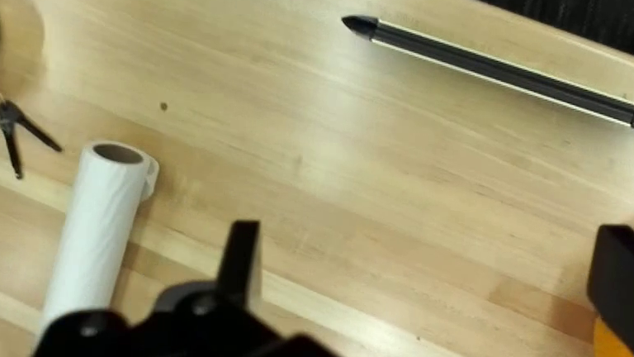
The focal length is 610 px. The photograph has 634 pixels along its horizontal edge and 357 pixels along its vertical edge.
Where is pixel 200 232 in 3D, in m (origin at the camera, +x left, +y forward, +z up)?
(0.102, 0.529, -0.047)

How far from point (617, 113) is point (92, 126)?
41.7 cm

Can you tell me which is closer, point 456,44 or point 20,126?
point 456,44

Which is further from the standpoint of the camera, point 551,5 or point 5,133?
point 551,5

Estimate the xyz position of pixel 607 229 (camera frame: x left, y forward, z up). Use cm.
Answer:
(-7.2, 15.1, -1.3)

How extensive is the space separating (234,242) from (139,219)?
42.2cm

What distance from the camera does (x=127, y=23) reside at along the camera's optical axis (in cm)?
50.3

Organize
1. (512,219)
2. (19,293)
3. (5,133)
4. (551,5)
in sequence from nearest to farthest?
(512,219) < (5,133) < (19,293) < (551,5)

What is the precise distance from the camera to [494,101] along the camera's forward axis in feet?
1.484

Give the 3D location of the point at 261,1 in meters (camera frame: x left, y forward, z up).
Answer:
(0.044, 0.475, 0.139)

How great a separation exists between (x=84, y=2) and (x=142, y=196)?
0.556ft

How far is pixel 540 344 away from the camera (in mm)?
480

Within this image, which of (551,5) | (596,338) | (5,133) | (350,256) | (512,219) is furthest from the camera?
(551,5)

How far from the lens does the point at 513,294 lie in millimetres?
480

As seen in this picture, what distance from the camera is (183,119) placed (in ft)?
1.675

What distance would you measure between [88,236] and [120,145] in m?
0.081

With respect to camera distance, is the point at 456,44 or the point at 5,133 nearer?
the point at 456,44

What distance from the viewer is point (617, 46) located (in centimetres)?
129.1

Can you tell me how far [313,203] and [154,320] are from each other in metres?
0.385

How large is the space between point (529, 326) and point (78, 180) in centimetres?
38.3

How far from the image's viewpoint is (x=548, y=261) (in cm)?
46.6

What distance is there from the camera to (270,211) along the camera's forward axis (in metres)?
0.510

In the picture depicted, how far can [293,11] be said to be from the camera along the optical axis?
0.471m
